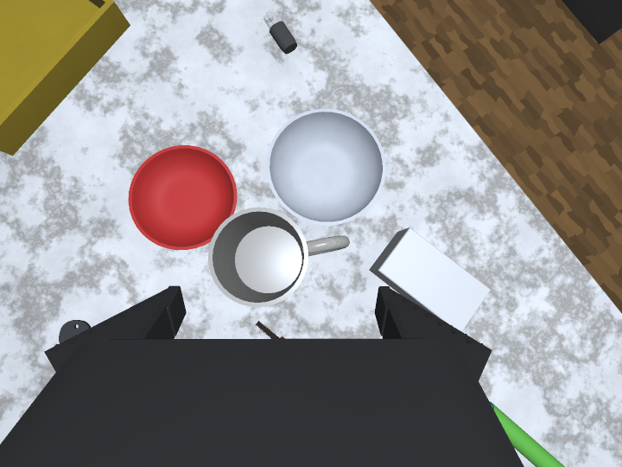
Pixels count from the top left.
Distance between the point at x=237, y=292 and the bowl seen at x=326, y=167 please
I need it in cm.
15.1
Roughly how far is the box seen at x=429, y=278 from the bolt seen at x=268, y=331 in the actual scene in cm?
15.2
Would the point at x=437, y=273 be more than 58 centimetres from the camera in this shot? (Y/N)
N.
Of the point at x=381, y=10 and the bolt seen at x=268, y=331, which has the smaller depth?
bolt seen at x=268, y=331
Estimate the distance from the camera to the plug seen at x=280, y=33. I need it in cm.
31.8
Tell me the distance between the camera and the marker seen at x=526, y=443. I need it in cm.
28.1
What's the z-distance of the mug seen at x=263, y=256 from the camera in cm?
30.1
